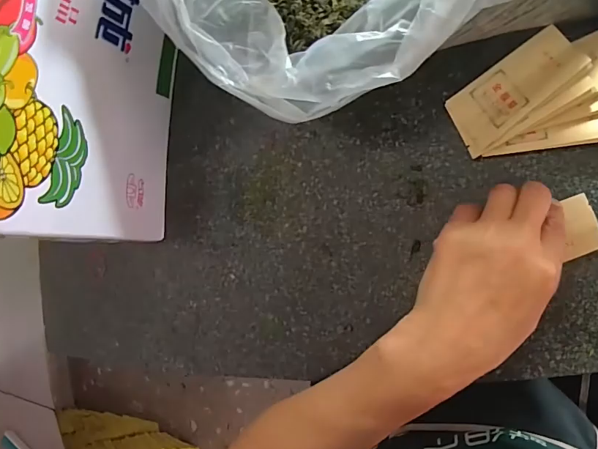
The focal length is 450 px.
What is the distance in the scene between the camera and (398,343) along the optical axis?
9.65 inches

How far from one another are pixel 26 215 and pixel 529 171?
14.76 inches

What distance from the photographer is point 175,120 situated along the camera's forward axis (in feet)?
1.445

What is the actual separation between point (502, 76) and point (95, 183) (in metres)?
0.336

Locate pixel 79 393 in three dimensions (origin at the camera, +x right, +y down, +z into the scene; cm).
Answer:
(-92.8, 66.6, 159.1)

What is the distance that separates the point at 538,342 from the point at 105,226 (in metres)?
0.358

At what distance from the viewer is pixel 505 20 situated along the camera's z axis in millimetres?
257

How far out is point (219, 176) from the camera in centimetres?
41.1

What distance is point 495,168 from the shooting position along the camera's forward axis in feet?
1.024

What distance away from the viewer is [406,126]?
0.342 meters

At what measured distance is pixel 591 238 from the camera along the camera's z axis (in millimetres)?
273

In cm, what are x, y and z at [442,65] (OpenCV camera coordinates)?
(11.1, -12.8, 33.0)

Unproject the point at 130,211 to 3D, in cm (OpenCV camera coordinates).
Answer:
(-15.4, -1.2, 38.9)

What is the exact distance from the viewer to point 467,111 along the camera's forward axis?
31.9cm

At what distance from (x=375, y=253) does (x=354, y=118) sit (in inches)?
4.39

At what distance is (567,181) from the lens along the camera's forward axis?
0.288 meters
